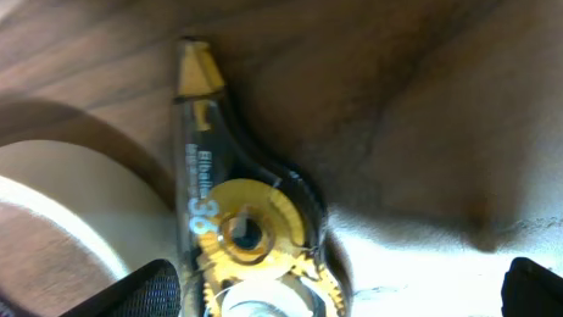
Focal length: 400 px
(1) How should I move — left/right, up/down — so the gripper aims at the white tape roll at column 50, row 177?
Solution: Left 7.4 cm / up 2.2 cm.
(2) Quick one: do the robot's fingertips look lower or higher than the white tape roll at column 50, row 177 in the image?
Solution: Lower.
